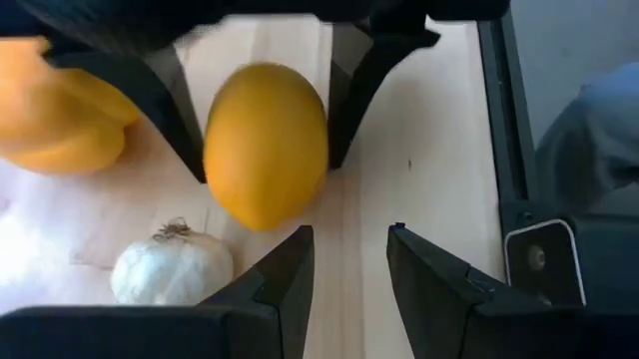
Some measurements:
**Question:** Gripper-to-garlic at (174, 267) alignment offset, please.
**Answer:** I'd say 6.8 centimeters to the left and 1.8 centimeters down.

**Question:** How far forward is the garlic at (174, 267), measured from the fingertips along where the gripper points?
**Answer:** Approx. 0.9 centimeters.

